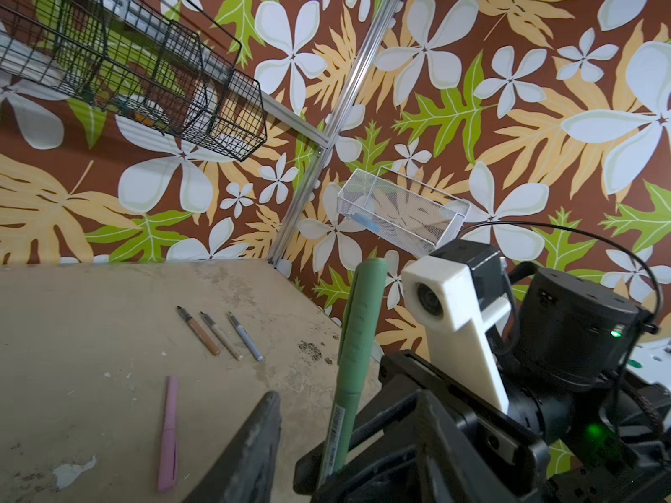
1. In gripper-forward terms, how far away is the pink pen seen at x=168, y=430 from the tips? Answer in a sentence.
In the gripper's forward direction, the gap from the tips to the pink pen seen at x=168, y=430 measures 14.4 cm.
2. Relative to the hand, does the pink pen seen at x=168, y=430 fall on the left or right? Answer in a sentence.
The pink pen seen at x=168, y=430 lies to the gripper's left.
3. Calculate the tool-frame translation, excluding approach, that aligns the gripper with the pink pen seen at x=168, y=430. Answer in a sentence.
The sideways and vertical offset from the gripper's axis to the pink pen seen at x=168, y=430 is 20.4 cm left and 23.3 cm down.
